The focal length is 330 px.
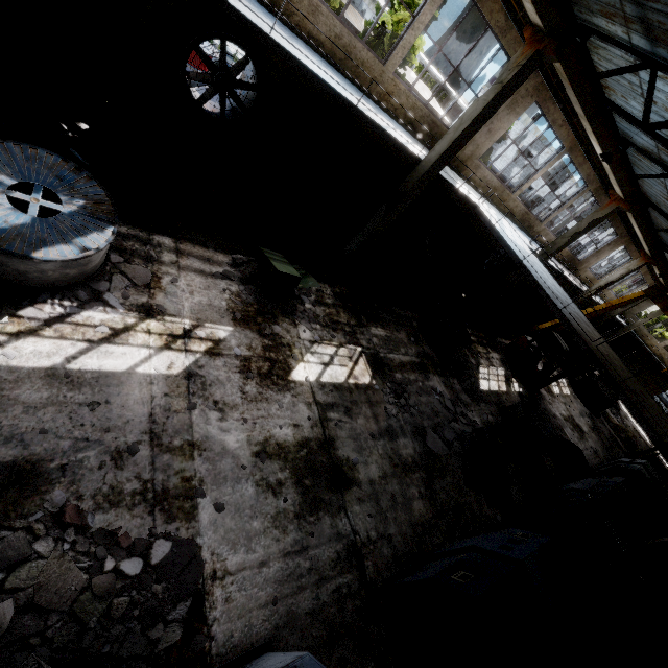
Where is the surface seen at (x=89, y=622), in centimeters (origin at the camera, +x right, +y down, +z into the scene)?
(-252, 297, 344)

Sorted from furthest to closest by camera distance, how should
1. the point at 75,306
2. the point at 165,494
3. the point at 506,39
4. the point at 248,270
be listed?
the point at 506,39 > the point at 248,270 > the point at 75,306 > the point at 165,494

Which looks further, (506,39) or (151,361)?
(506,39)

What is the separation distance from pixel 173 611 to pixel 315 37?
12721 mm

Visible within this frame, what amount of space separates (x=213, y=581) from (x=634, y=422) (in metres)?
37.1

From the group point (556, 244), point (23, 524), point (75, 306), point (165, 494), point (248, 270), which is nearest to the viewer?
point (23, 524)

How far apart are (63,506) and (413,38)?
13531 millimetres

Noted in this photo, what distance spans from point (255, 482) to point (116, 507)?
1.99 metres

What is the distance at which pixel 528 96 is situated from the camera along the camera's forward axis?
12.5 metres

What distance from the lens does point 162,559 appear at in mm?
4301

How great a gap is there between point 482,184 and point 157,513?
56.2 feet

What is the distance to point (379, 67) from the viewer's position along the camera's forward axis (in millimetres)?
10250

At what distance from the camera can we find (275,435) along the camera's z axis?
636 centimetres

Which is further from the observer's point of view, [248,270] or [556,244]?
[556,244]

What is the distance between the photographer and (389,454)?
26.2ft

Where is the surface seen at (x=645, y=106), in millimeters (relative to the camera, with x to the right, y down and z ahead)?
(8512, -6202, 9125)

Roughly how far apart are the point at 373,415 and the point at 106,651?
20.0ft

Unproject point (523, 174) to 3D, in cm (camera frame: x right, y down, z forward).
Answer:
(2696, -2265, 4753)

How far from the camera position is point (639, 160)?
15953mm

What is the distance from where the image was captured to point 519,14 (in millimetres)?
10055

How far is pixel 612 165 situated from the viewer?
12.4m

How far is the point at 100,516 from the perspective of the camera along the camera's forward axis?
13.7 feet

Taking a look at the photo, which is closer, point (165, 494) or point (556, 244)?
point (165, 494)
